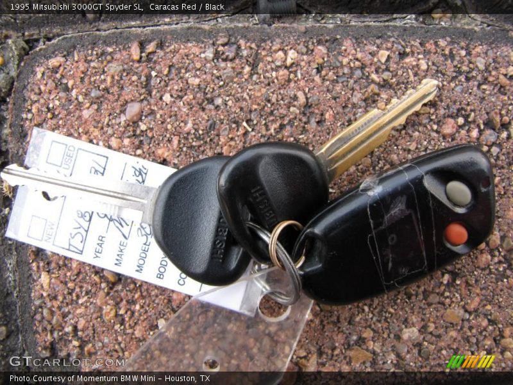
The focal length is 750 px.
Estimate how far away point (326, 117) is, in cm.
25.0
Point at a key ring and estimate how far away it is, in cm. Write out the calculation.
Pixel: (285, 264)
Edge pixels: (255, 223), (295, 302)
Apparent size = sqrt((295 - 255)^2 + (302 - 223)^2) = 89 px
True size: about 2.6 cm
Distance = focal length * true size / apparent size = 750 * 2.6 / 89 = 21.9 cm
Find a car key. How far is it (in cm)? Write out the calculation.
Pixel: (302, 171)
Edge pixels: (225, 217), (437, 85)
Apparent size = sqrt((437 - 225)^2 + (217 - 85)^2) = 250 px
True size: about 7.4 cm
Distance = focal length * true size / apparent size = 750 * 7.4 / 250 = 22.2 cm
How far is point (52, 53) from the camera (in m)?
0.264
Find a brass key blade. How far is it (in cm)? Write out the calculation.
Pixel: (372, 130)
Edge pixels: (325, 165), (437, 81)
Apparent size = sqrt((437 - 325)^2 + (165 - 81)^2) = 140 px
True size: about 4.4 cm
Distance = focal length * true size / apparent size = 750 * 4.4 / 140 = 23.6 cm
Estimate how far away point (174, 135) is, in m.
0.253
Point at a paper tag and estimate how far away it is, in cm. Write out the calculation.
Pixel: (92, 224)
Edge pixels: (25, 161), (236, 309)
Apparent size = sqrt((236 - 25)^2 + (309 - 161)^2) = 258 px
True size: about 8.7 cm
Distance = focal length * true size / apparent size = 750 * 8.7 / 258 = 25.3 cm
